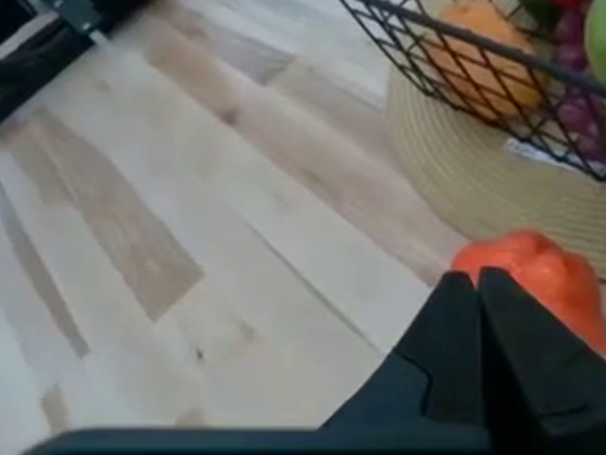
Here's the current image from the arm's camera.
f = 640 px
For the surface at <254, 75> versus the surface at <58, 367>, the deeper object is the surface at <254, 75>.
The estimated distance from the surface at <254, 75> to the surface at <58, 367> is 10.7 in.
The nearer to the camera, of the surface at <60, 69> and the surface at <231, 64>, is the surface at <231, 64>.
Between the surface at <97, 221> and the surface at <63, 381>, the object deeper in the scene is the surface at <97, 221>.
